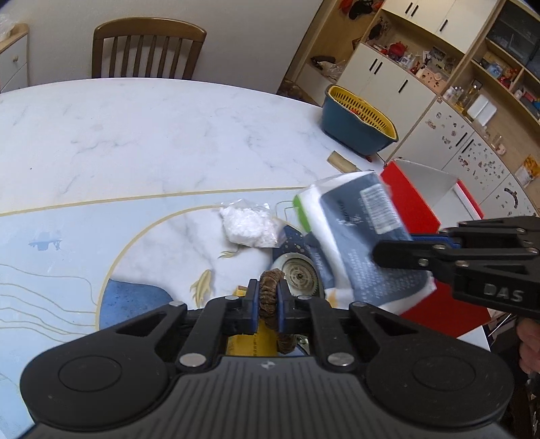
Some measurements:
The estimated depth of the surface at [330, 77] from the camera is 2.360 m.
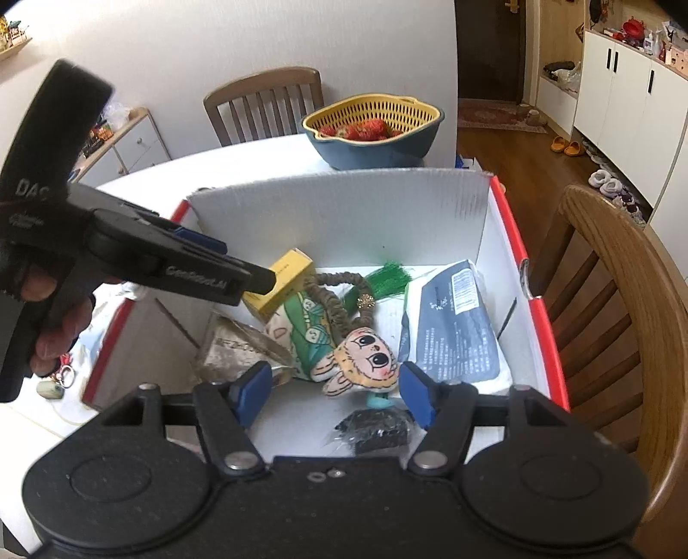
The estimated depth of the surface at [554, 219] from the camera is 0.410 m.
